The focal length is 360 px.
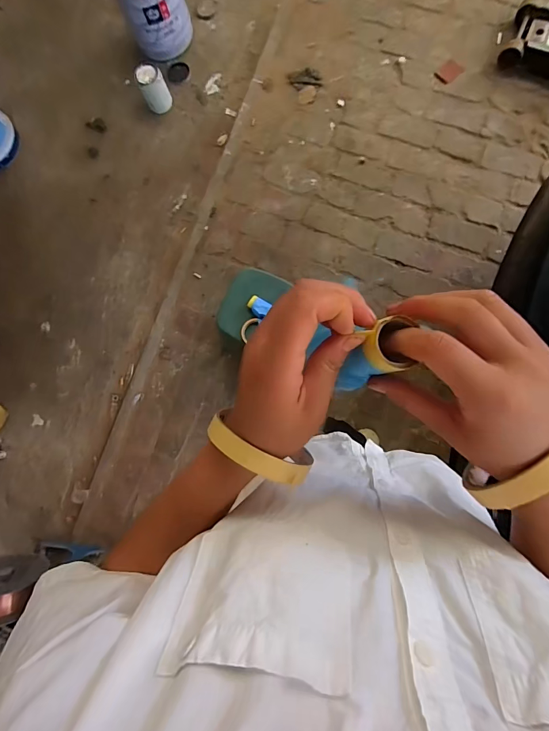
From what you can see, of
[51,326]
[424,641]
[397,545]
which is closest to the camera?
[424,641]

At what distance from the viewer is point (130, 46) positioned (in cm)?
158.0

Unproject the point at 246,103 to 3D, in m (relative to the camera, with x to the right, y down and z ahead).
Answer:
(-0.123, -1.135, 1.560)

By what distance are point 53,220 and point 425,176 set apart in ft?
5.290

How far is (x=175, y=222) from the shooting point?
1522 mm

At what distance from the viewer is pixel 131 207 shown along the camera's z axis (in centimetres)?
156.6

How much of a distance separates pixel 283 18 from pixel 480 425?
202.4cm

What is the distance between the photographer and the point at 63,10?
5.295 ft

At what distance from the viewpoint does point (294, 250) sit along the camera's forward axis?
4.936 feet

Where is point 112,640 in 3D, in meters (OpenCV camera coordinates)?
(-0.086, 0.147, 0.192)

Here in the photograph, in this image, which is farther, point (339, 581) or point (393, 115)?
point (393, 115)

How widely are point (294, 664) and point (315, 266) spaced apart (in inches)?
56.86

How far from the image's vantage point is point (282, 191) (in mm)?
1522

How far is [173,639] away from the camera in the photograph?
195 millimetres

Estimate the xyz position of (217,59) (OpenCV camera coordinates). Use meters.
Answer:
(-0.246, -1.327, 1.560)

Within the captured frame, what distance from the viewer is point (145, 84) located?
1450 mm

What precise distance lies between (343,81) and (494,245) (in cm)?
93.9

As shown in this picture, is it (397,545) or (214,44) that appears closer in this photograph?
(397,545)

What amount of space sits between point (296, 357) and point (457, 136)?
1754 mm

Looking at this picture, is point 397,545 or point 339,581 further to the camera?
point 397,545

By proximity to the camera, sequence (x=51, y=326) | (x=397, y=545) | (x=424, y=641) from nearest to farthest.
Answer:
(x=424, y=641) < (x=397, y=545) < (x=51, y=326)

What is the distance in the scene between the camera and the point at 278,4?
1.565 m

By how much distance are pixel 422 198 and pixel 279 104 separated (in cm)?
73.5
